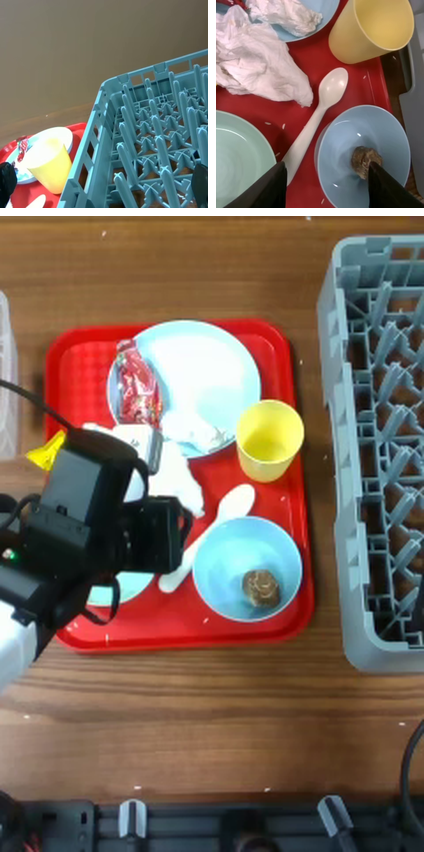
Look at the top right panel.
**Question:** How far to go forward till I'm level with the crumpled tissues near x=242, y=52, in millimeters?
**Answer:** Still 110 mm.

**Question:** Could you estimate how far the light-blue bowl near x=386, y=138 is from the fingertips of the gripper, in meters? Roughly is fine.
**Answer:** Estimated at 0.17 m.

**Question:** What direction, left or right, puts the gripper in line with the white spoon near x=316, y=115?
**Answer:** Left, I think.

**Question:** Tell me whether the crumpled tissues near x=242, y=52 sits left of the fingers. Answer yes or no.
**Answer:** yes

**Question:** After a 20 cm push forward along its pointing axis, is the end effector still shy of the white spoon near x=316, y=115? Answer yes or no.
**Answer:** no

